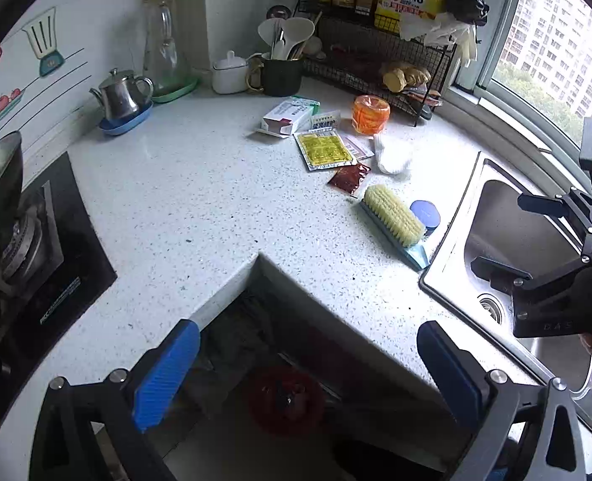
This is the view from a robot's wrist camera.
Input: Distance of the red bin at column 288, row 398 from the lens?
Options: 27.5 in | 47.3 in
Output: 27.5 in
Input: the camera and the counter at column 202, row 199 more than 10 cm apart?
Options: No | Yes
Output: Yes
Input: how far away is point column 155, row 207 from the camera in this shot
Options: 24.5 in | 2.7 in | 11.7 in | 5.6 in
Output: 11.7 in
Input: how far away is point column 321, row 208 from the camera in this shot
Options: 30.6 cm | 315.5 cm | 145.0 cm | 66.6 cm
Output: 30.6 cm
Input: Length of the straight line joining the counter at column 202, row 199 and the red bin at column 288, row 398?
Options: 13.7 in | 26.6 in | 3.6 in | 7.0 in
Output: 26.6 in
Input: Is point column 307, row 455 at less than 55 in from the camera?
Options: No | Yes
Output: Yes
